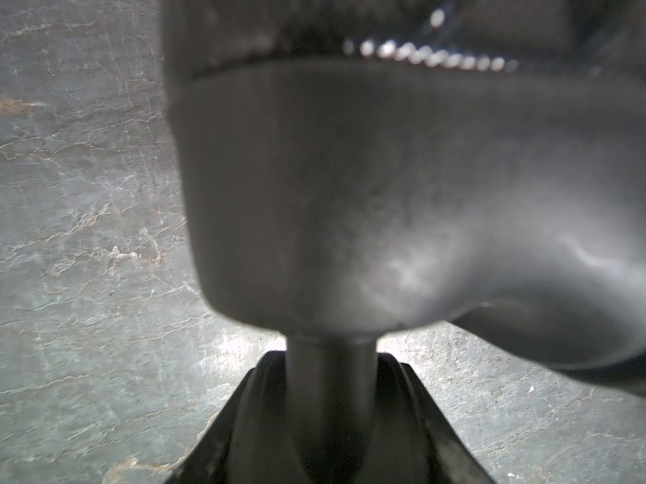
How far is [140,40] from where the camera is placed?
213 millimetres

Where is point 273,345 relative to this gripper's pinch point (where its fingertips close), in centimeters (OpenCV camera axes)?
(-4.6, 3.9, 15.0)

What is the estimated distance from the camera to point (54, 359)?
0.219m

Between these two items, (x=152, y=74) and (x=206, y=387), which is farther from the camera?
(x=206, y=387)

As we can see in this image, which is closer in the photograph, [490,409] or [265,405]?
[265,405]

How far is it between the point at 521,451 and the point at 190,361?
0.359 m

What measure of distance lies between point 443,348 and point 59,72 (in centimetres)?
39.6

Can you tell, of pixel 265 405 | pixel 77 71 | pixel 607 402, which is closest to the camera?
pixel 265 405

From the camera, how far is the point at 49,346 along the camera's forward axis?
0.218 metres

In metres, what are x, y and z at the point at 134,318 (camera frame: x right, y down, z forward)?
(-0.154, 0.058, 0.226)

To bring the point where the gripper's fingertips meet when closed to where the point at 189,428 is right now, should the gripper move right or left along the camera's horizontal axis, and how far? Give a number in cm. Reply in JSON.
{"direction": "left", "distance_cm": 11.7}

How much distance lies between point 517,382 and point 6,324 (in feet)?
1.529

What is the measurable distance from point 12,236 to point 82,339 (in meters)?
0.088

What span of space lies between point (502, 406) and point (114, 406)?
37.2 centimetres

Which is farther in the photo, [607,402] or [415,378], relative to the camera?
[607,402]

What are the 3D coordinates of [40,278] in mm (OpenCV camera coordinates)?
(-217, 26, 213)

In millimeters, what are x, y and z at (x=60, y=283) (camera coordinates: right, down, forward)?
(-204, 30, 216)

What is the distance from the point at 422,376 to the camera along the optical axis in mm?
273

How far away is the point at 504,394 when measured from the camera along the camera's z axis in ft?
0.957

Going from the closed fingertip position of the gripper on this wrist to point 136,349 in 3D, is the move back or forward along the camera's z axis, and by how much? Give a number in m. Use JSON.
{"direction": "forward", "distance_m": 0.132}

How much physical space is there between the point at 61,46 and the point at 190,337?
23.3 cm

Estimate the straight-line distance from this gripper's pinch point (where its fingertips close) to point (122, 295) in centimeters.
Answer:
20.7

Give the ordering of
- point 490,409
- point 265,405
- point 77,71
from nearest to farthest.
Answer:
point 265,405 → point 77,71 → point 490,409

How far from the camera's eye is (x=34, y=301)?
214 mm

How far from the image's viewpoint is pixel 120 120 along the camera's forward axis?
0.704 feet

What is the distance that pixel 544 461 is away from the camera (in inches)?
12.05

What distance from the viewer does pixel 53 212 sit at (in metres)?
0.212
